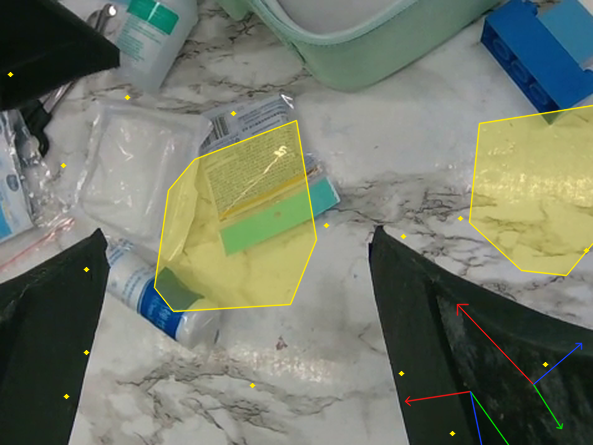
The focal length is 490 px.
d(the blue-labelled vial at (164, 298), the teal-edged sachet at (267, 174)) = 10 centimeters
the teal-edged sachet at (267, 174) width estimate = 7 centimeters
